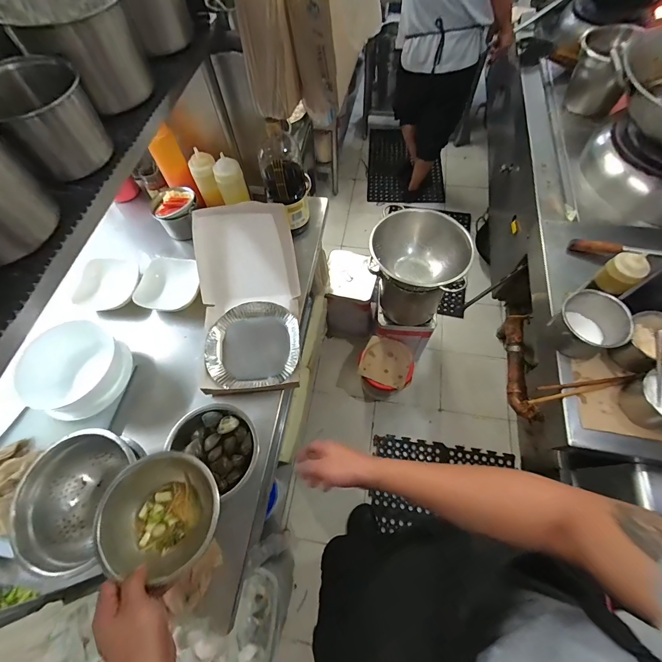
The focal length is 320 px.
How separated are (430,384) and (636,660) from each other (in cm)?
135.4

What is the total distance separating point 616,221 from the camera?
1007mm

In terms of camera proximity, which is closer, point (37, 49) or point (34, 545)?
point (37, 49)

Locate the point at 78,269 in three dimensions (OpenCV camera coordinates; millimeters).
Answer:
(-610, -148, 780)

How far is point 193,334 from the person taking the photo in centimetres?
78.0

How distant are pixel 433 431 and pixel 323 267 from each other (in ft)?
2.893

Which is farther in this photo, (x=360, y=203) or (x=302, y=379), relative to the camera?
(x=360, y=203)

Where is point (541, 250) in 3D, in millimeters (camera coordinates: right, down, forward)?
(583, -224, 894)

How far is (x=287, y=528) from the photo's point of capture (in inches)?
49.57

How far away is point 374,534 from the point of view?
1.200 metres

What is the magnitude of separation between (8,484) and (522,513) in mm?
833

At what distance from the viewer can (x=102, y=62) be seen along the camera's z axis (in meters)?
0.430

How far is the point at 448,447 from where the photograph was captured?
4.557 feet

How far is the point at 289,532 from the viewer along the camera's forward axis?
1.254 m

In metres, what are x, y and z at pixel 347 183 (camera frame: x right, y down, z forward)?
(0.109, -1.003, 2.194)

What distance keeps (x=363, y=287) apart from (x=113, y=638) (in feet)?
3.973

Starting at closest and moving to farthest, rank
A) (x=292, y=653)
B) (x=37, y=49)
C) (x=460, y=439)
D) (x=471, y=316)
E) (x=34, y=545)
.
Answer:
(x=37, y=49) → (x=34, y=545) → (x=292, y=653) → (x=460, y=439) → (x=471, y=316)

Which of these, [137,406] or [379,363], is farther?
[379,363]

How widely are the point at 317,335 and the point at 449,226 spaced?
0.591 m

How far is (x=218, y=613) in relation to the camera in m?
0.538

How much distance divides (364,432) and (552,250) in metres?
0.966

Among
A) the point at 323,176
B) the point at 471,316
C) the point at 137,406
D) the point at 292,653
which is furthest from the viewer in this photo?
the point at 323,176

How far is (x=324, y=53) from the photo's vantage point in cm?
57.6
